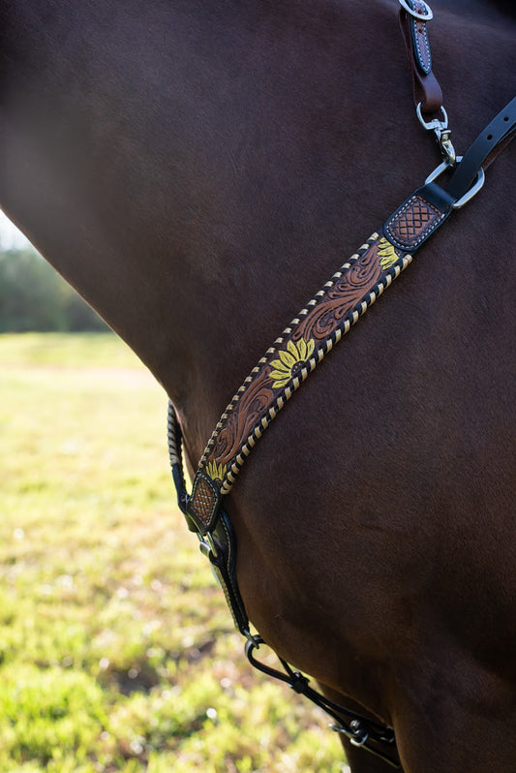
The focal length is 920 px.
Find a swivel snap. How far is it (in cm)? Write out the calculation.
Position in the image: (440, 134)
Opposite edges: (420, 103), (455, 164)
Apparent span = √((455 - 420)² + (164 - 103)²) = 70 px
Real span ≈ 7.7 cm
Distance from the camera = focal length × real span / apparent span = 920 × 7.7 / 70 = 101.2 cm
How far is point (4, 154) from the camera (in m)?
1.130
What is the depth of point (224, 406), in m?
1.072
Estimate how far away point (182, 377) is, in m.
1.133
